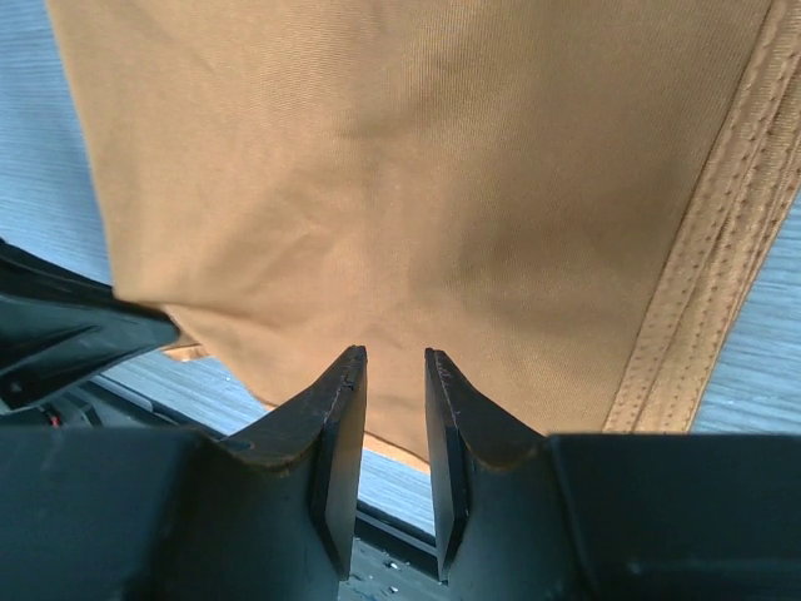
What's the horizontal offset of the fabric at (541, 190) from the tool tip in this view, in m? right by 0.040
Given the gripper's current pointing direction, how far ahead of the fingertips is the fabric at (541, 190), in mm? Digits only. 26
